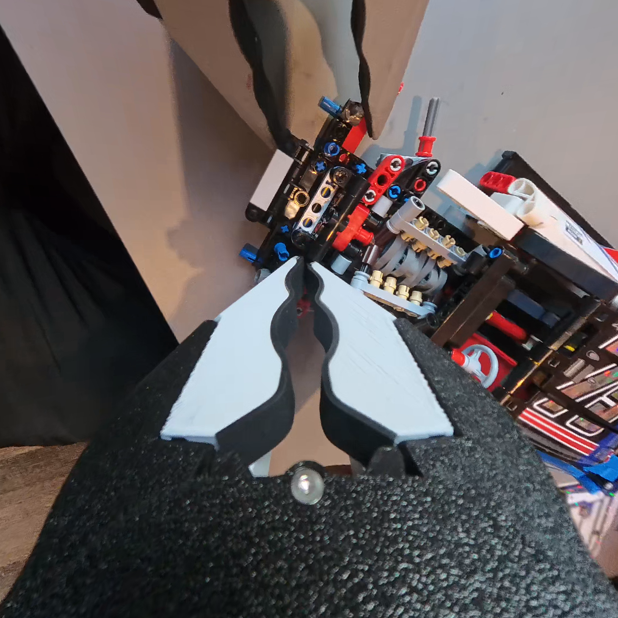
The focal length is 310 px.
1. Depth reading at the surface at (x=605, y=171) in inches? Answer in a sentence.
The z-distance from the camera to the surface at (x=605, y=171) is 6.4 in.
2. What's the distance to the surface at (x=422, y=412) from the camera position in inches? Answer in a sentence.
In this image, the depth of the surface at (x=422, y=412) is roughly 2.7 in.
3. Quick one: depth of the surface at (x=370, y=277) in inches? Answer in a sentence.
The surface at (x=370, y=277) has a depth from the camera of 5.5 in.
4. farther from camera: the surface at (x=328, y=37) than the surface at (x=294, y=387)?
no
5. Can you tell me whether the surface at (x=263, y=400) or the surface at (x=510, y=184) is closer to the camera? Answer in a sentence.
Between the surface at (x=510, y=184) and the surface at (x=263, y=400), the nearer to the camera turns out to be the surface at (x=263, y=400).
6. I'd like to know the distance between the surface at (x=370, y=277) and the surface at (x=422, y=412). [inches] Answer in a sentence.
The estimated distance from the surface at (x=422, y=412) to the surface at (x=370, y=277) is 3.2 in.
